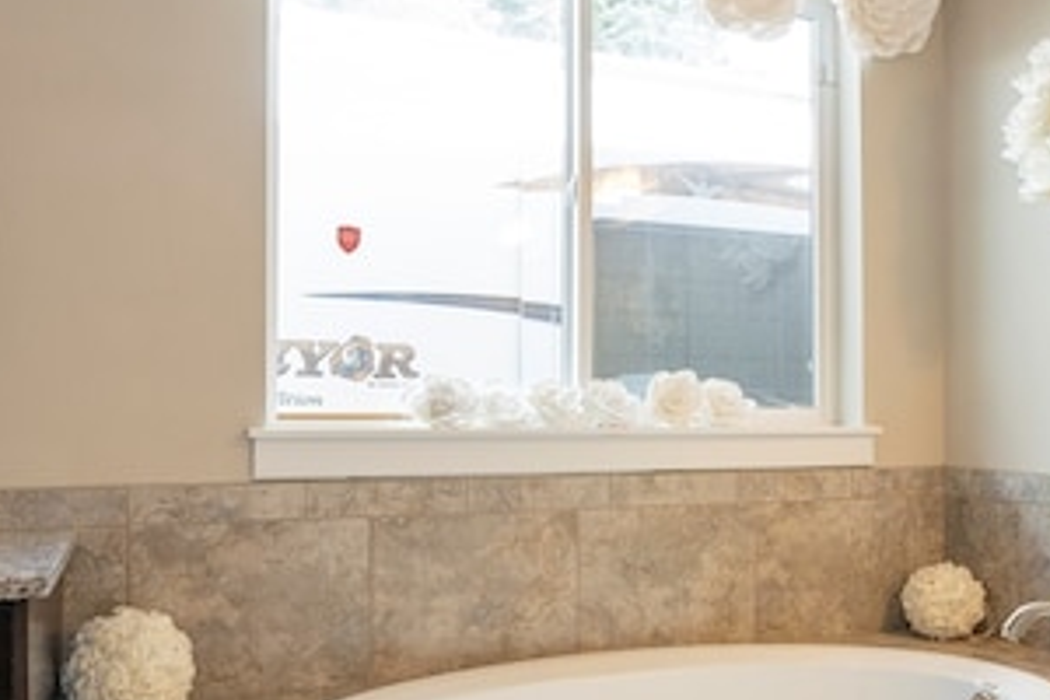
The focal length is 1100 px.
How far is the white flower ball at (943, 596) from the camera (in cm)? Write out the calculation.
Opposite edges: (898, 599), (988, 599)
True size ~ 22.3 cm
Apparent size = 988 - 898 = 90 px
Distance = focal length * true size / apparent size = 1100 * 22.3 / 90 = 272.6 cm
